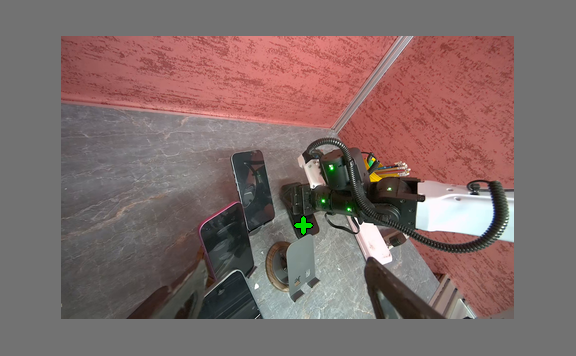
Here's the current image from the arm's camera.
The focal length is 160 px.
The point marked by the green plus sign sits 0.350 meters from the gripper's fingertips.
